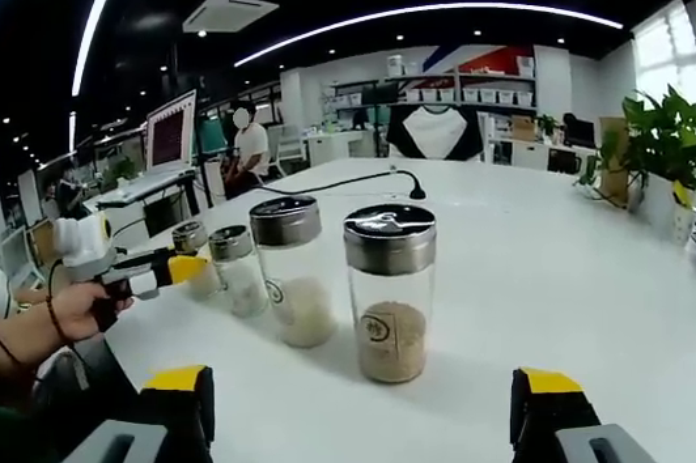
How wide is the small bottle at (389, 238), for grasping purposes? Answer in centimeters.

4.9 cm

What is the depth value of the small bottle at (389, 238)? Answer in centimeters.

14.0 cm

